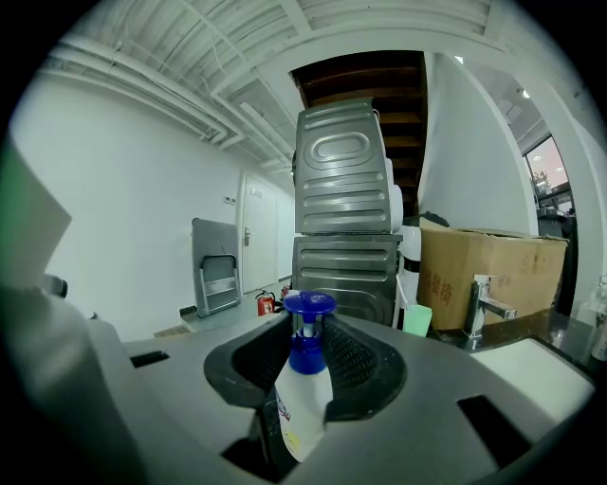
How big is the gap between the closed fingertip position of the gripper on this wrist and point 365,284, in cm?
58.6

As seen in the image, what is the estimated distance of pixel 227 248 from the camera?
1.70m

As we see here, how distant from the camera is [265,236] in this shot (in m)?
2.72

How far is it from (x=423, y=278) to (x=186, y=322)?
2073 millimetres

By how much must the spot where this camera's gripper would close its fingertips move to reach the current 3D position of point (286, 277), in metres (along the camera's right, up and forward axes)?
(-0.493, -0.763, 3.334)

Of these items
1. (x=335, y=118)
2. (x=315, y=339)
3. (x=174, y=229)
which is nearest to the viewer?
(x=315, y=339)

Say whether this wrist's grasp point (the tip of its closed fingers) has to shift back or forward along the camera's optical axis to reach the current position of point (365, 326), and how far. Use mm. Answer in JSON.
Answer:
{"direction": "back", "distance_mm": 24}

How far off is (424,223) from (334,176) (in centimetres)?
56.7

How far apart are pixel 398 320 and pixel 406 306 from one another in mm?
379

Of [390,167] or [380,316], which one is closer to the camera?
[380,316]

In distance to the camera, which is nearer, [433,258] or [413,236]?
[433,258]

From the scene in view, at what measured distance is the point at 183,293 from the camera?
1.30 m

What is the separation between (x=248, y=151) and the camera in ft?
6.99

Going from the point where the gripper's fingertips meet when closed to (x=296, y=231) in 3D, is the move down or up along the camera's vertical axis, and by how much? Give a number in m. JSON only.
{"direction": "up", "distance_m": 0.118}

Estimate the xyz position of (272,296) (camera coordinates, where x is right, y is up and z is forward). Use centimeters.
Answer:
(-27.7, -42.6, 109.0)

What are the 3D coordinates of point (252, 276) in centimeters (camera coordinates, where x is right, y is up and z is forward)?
(-95.6, -56.5, 238.6)

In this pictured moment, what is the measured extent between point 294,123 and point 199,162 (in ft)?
4.38

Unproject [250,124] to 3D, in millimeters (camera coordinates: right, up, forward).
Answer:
(-698, 1483, 1398)

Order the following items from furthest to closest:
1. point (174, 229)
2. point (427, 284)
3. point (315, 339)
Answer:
point (174, 229), point (427, 284), point (315, 339)

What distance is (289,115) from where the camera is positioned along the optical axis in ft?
4.52

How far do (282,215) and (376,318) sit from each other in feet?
9.90

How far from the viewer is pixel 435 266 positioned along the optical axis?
19.82 inches

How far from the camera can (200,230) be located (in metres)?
1.36

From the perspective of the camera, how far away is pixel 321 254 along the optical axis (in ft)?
2.26

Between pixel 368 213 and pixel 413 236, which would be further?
pixel 413 236

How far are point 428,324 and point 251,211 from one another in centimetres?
260.5

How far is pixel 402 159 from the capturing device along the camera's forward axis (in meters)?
1.47
